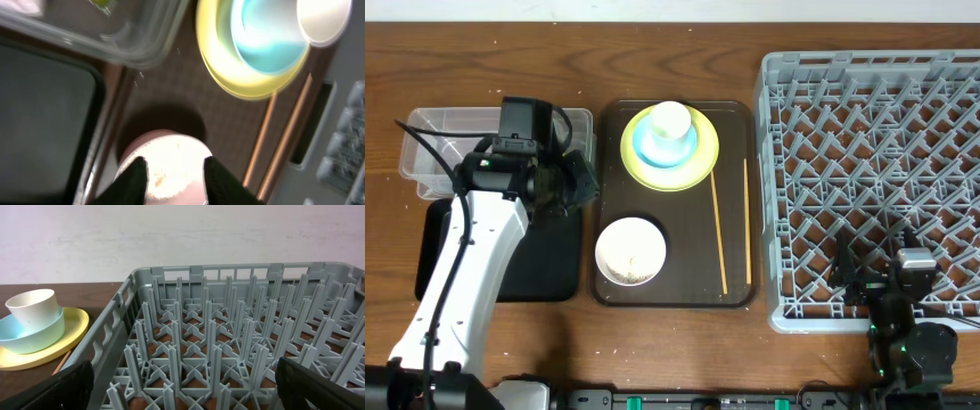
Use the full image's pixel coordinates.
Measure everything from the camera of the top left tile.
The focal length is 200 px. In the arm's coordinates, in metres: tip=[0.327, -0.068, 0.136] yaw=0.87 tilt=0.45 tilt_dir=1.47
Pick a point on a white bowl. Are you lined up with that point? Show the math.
White bowl: pixel (168, 160)
Spot straight below the gripper: (126, 102)
Gap right in the image ≈ 0.049 m
Gap up in the image ≈ -0.080 m
Image right, in the arm's axes = (cos(yaw), sin(yaw)) = (cos(0.87), sin(0.87)) = (0.645, 0.764)
Image up, in the arm's axes = (-sin(yaw), cos(yaw)) = (-0.764, 0.645)
Move = gap right × image right + gap up × image up = 0.049 × (0.645, 0.764) + (-0.080) × (-0.764, 0.645) = (0.093, -0.014) m
New position = tip + move = (0.327, -0.068) + (0.093, -0.014) = (0.420, -0.082) m
Distance to move = √(0.093² + (-0.014)²) = 0.094 m
Lined up (within 0.02 m)? 0.094 ≥ 0.02, so no
